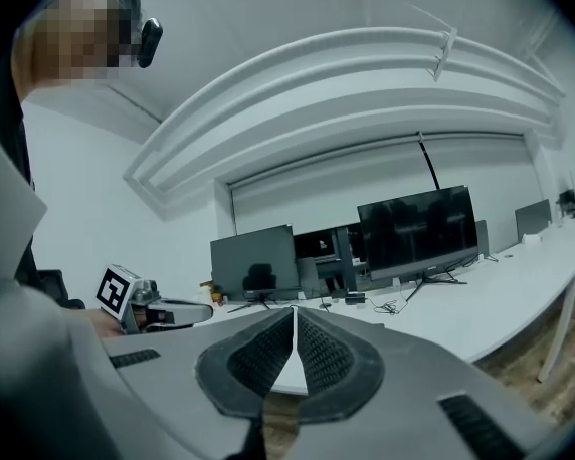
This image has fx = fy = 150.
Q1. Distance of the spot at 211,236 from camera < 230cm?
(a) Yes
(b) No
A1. (a) Yes

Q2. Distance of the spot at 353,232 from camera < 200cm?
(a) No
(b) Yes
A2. (b) Yes

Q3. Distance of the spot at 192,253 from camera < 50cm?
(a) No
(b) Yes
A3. (a) No

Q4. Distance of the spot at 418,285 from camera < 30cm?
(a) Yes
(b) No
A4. (b) No

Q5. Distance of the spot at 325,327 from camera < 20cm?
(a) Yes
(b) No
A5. (a) Yes

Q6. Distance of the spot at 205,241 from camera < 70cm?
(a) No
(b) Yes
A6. (a) No

